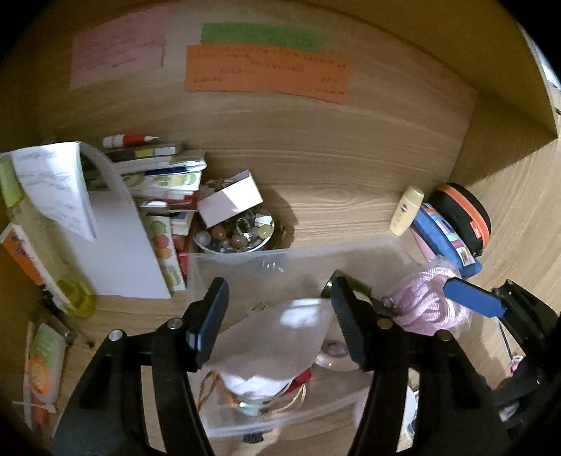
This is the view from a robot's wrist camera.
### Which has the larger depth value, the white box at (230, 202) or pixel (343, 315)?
the white box at (230, 202)

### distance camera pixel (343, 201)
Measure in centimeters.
36.1 centimeters

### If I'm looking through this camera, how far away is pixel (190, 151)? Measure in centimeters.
23.2 centimeters

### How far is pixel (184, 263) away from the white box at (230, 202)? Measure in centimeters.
8.8 centimeters

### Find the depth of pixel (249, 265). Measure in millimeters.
233 millimeters

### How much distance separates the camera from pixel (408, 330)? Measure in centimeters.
19.3 centimeters

